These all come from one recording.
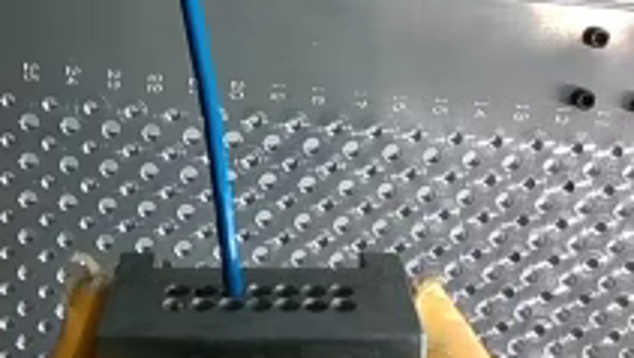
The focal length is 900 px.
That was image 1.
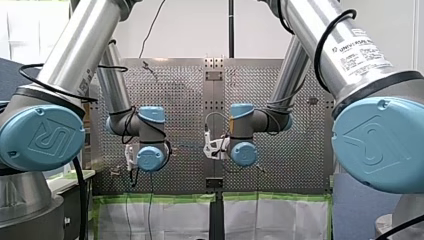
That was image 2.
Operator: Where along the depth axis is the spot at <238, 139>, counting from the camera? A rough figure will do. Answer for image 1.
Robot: ~45 centimeters
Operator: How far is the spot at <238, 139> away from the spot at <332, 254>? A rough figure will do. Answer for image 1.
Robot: ~8 centimeters
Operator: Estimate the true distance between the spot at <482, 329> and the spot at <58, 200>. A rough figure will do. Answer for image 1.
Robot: ~23 centimeters
